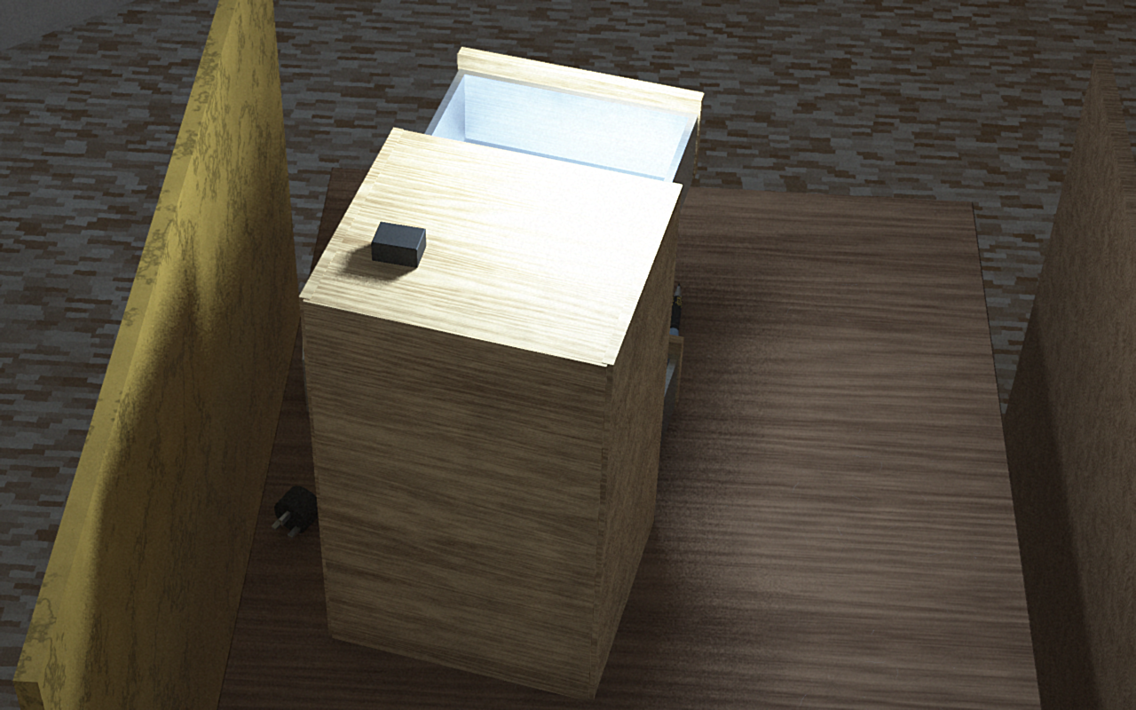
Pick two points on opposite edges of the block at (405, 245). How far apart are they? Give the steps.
Actual size: about 4.7 cm
Opposite edges: (372, 240), (424, 248)
Apparent size = sqrt((424 - 372)^2 + (248 - 240)^2) = 53 px
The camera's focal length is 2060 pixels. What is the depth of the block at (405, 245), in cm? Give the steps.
Depth = focal length * actual size / apparent size = 2060 * 4.7 / 53 = 182.7 cm
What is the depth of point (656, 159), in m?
2.12
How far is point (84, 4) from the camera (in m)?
4.45
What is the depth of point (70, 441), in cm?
358.1
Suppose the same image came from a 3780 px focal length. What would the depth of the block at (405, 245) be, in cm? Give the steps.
Depth = focal length * actual size / apparent size = 3780 * 4.7 / 53 = 335.2 cm
